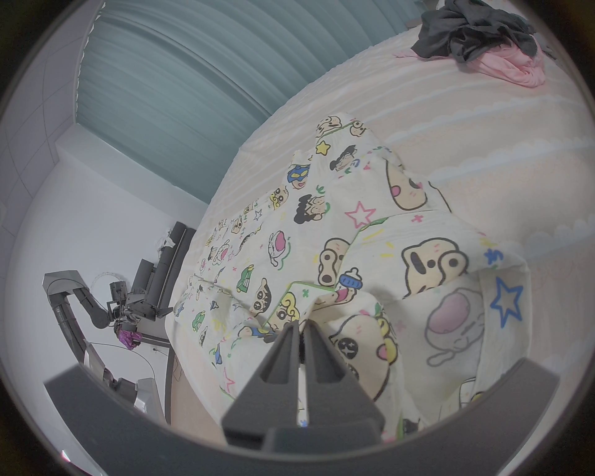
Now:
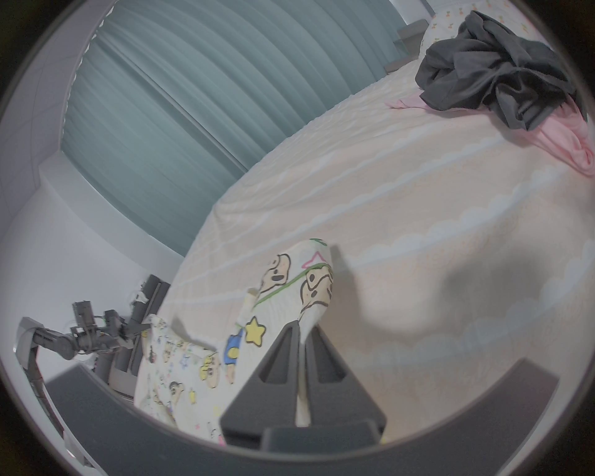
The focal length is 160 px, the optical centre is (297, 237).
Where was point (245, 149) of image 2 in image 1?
[268, 95]
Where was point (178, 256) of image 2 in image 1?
[203, 204]
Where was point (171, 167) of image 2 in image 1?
[194, 117]
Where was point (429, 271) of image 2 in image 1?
[393, 117]
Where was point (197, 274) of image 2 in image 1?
[237, 186]
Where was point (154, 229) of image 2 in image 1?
[178, 179]
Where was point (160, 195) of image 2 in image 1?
[184, 145]
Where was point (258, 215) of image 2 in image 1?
[292, 131]
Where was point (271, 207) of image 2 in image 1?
[304, 124]
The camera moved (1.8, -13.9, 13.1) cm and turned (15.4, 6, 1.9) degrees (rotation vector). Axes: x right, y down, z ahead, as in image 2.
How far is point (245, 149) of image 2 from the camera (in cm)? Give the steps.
Same point in image 1: (268, 95)
Lens distortion: too large to triangulate
Depth by eye ≈ 110.6 cm
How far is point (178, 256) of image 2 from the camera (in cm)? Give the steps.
Same point in image 1: (203, 204)
Lens distortion: too large to triangulate
Depth by eye ≈ 188.6 cm
